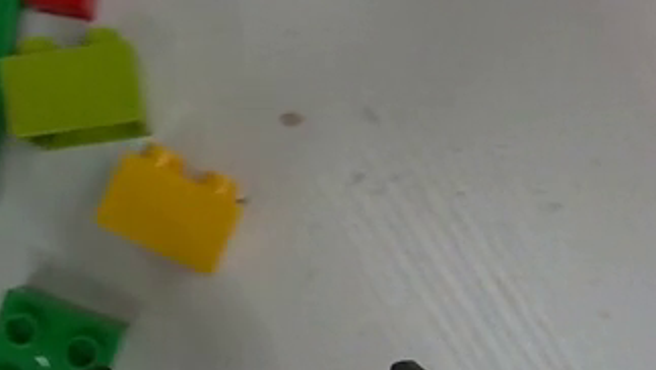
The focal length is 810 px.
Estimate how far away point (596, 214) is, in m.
0.231
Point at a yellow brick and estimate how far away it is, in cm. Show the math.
Pixel: (175, 212)
Opposite edges: (112, 177), (231, 234)
Size in pixels = √((231 − 112)² + (234 − 177)²) = 132 px
Physical size ≈ 3.1 cm
Depth = focal length × physical size ÷ size in pixels = 810 × 3.1 ÷ 132 = 19.0 cm
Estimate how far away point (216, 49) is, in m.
0.221
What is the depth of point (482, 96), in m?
0.227
